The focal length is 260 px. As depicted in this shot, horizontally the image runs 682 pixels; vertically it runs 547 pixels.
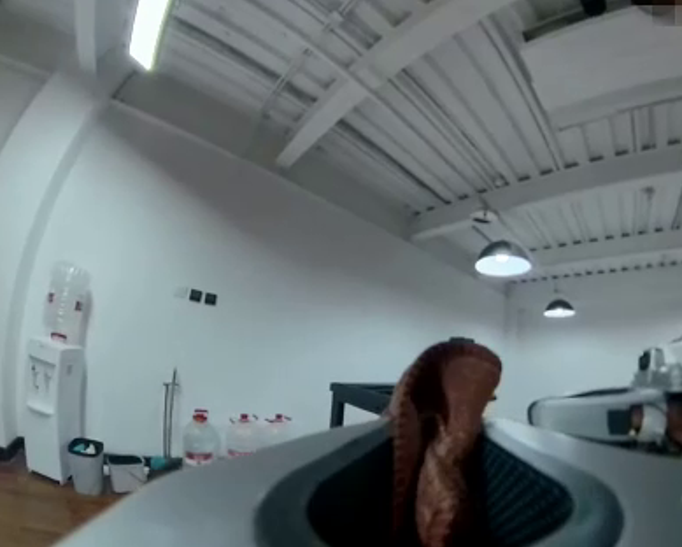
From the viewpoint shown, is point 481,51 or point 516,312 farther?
point 516,312

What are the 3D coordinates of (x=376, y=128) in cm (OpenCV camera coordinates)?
(21.5, -108.9, 187.4)

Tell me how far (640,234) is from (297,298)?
12.367 feet

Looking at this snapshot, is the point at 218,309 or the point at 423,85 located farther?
the point at 218,309

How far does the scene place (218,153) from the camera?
196.1 cm

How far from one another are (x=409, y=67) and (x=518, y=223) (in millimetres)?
2066

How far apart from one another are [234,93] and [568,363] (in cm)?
503.5

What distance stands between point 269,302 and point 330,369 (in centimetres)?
78.2

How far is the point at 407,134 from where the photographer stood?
5.994 feet

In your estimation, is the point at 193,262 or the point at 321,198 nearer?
the point at 193,262

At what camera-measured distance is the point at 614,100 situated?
703mm

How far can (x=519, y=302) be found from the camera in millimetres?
3835

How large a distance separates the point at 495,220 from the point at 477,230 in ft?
4.170

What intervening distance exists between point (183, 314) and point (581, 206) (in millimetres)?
3488

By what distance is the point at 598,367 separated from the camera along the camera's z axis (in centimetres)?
241.9

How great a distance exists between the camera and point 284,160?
214.8cm

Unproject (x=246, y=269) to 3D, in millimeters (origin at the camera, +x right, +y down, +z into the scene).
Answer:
(-711, -36, 2046)

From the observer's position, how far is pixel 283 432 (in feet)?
6.190

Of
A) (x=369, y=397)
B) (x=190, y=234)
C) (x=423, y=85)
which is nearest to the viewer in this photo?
(x=369, y=397)

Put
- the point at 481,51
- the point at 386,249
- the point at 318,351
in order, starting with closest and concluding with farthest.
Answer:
the point at 481,51 → the point at 318,351 → the point at 386,249

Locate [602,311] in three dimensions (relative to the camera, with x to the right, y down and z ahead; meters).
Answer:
(3.775, 0.520, 2.622)

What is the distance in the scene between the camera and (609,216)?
5.849 feet

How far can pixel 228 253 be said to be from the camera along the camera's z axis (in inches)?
78.18
